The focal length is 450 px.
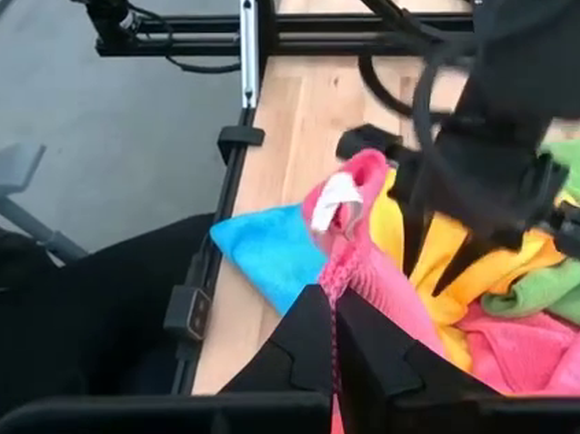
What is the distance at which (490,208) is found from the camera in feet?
0.807

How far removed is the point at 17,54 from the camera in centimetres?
220.2

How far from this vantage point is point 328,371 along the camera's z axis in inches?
2.56

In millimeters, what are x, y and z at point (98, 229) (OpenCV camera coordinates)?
(-682, 44, 1586)

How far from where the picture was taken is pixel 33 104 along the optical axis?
6.502 feet

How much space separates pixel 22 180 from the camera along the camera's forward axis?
690 millimetres

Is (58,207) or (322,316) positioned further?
(58,207)

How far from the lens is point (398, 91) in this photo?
0.625 metres

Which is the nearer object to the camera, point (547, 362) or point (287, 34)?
point (547, 362)

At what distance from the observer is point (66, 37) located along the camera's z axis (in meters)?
2.219

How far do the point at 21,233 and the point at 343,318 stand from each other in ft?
3.057

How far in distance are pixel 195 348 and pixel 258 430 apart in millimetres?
452

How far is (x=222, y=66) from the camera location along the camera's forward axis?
2.813ft

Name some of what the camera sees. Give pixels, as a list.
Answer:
- lifted pink towel (359, 273)

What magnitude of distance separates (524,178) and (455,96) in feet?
1.311

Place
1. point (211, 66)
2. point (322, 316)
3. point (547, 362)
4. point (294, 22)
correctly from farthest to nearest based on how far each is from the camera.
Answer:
point (211, 66) → point (294, 22) → point (547, 362) → point (322, 316)

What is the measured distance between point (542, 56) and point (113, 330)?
61.4 cm

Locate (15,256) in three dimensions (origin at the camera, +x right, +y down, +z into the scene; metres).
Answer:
(-0.477, 0.069, 0.773)
